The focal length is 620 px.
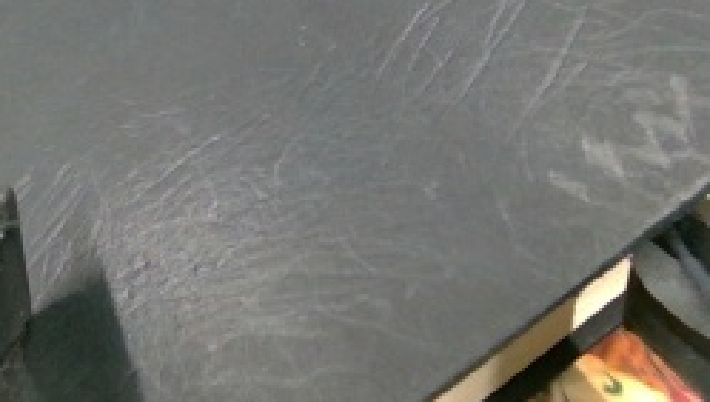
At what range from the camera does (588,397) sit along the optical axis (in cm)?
11.3

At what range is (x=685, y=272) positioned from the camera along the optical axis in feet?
0.258

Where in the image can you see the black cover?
[355, 104]

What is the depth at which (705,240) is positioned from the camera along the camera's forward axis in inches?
3.06

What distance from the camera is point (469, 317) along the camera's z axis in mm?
78
